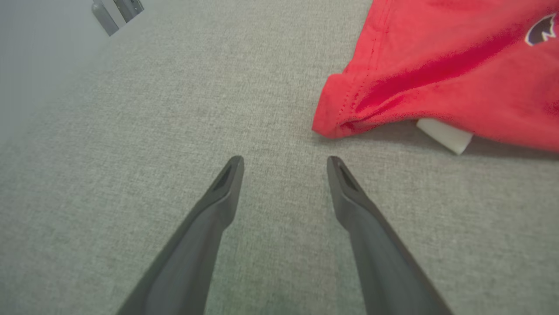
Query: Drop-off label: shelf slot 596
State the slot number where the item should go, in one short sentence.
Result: The item should go in slot 596.
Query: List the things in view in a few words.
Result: Red cloth, white object, gripper fingers, grey surface
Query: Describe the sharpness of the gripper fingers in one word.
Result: Blurry
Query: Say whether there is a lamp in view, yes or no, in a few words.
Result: No, no lamp.
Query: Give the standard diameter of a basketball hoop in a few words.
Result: 18 inches (about 46 cm)
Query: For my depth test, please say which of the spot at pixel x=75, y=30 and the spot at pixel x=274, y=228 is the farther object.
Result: The spot at pixel x=75, y=30.
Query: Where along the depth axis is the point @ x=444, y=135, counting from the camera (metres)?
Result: Roughly 0.108 metres.
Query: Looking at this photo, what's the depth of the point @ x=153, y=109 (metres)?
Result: Roughly 0.143 metres.
